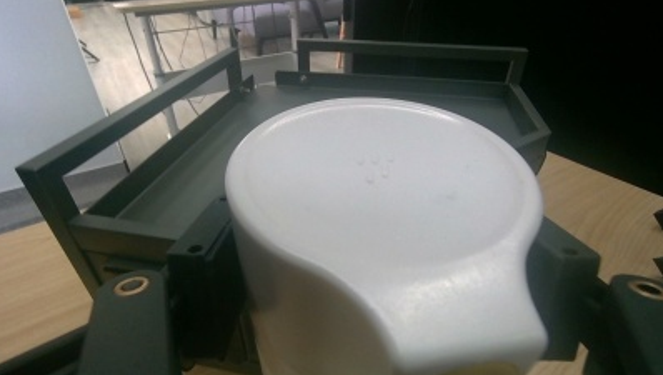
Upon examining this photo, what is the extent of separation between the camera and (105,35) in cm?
400.0

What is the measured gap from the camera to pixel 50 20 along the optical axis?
1.408 meters

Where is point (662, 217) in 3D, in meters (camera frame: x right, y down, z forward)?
(0.322, 0.029, 0.348)

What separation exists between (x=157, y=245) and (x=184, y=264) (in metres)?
0.125

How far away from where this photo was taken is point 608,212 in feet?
1.227

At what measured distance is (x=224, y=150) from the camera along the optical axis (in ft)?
0.939

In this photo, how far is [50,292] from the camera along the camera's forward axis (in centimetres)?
30.7

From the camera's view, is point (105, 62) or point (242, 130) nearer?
point (242, 130)

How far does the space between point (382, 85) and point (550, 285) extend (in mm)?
348

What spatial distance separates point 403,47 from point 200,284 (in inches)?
14.55

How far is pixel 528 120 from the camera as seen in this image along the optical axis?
0.991 feet

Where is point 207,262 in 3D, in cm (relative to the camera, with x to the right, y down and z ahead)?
(-2.4, 1.4, 6.9)

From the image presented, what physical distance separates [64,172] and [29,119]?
1699mm

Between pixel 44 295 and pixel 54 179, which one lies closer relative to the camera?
pixel 54 179

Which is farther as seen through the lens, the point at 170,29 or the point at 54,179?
the point at 170,29

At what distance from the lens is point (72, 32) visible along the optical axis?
1465mm

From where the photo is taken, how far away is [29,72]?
1410 millimetres

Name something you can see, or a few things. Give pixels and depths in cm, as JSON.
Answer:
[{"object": "tray", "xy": [172, 182], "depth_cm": 25.0}]
